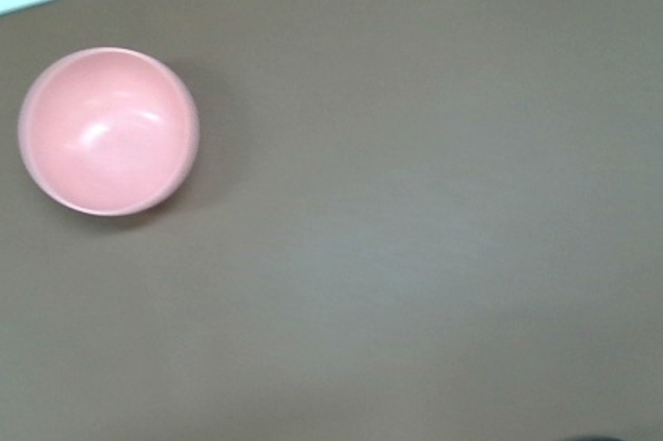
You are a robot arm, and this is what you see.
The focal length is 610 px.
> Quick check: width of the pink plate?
14.2 centimetres
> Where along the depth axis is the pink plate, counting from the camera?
51.1 centimetres
